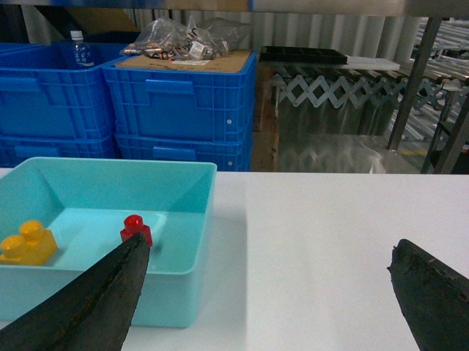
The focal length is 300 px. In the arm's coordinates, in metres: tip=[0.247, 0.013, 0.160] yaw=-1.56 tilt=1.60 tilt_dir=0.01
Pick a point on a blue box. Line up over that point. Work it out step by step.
Blue box: at (176, 293)
Going straight down, the gripper lands: below the image
Error right in the image: about -0.073 m
Error up in the image: about 0.130 m
Image right, in the arm's axes = (cos(yaw), sin(yaw)) = (cos(-1.56), sin(-1.56)) = (0.011, -1.000)
Image up, in the arm's axes = (-sin(yaw), cos(yaw)) = (1.000, 0.011)
Move = error right * image right + error up * image up = -0.073 * (0.011, -1.000) + 0.130 * (1.000, 0.011) = (0.129, 0.074) m
New position = tip + move = (0.247, 0.013) + (0.129, 0.074) = (0.376, 0.087) m
Length of the move = sqrt(0.129^2 + 0.074^2) = 0.149 m
Already lined up (within 0.02 m)? 0.149 >= 0.02, so no
